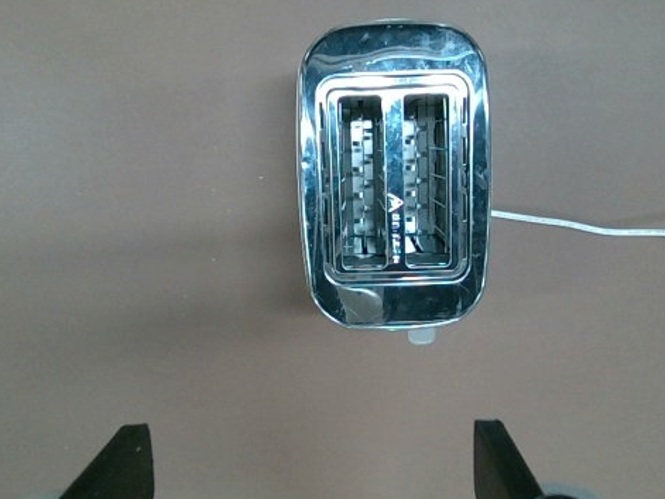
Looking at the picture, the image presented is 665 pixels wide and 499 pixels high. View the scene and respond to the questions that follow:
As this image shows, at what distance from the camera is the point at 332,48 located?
422mm

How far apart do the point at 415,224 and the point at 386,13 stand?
0.797 feet

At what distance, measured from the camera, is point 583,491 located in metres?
0.676

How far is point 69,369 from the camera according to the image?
680 millimetres

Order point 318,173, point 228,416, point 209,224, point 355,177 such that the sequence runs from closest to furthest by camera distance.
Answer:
point 318,173 < point 355,177 < point 209,224 < point 228,416

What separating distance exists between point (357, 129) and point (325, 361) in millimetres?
303

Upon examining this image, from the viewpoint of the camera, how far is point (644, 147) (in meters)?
0.594

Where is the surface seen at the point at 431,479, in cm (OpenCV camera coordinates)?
(12.4, 28.7, 68.5)

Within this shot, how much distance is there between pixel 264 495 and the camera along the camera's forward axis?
70.0 cm

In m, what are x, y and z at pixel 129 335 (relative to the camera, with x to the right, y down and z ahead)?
(-0.245, 0.103, 0.668)

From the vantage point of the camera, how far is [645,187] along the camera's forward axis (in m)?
0.602

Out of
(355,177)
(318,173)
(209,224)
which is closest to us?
(318,173)

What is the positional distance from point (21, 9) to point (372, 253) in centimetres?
48.1

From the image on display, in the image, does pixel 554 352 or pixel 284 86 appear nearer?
pixel 284 86

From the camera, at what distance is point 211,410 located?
2.235ft

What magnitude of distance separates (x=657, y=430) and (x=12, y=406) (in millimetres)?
797

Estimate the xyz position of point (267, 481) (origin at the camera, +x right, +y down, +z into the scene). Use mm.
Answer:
(-81, 291, 696)

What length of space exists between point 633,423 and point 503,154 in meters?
0.367

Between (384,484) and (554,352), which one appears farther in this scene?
(384,484)

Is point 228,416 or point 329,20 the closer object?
point 329,20

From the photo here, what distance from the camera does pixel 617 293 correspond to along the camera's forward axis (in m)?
0.627

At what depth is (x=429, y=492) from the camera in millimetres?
688

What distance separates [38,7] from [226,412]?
1.678ft
